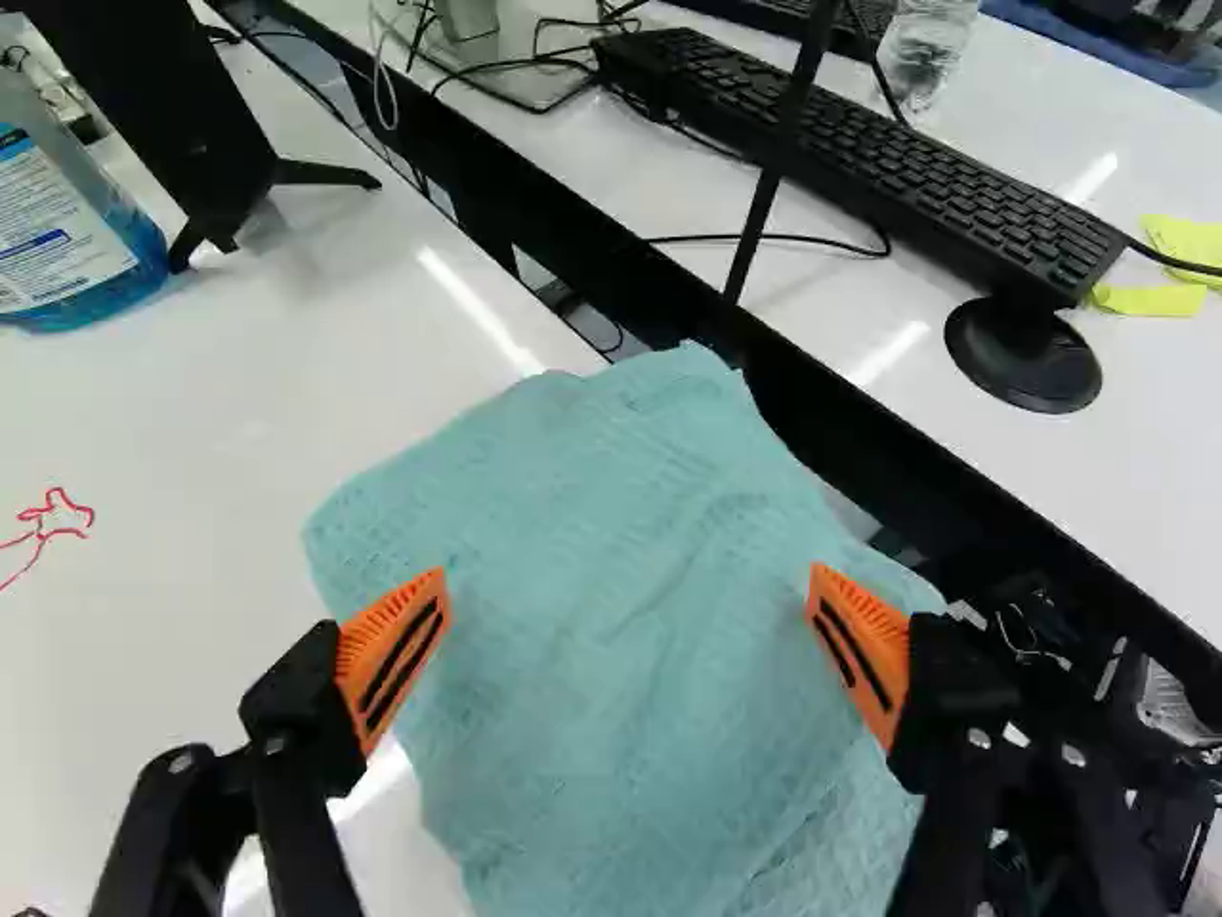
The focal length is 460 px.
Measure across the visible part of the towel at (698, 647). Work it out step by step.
Actual size ≈ 20.2 cm
Opposite edges: (419, 775), (890, 561)
Size in pixels = √((890 − 419)² + (775 − 561)²) = 517 px
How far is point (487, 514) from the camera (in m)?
0.202
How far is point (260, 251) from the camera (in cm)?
31.9
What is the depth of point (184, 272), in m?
0.310
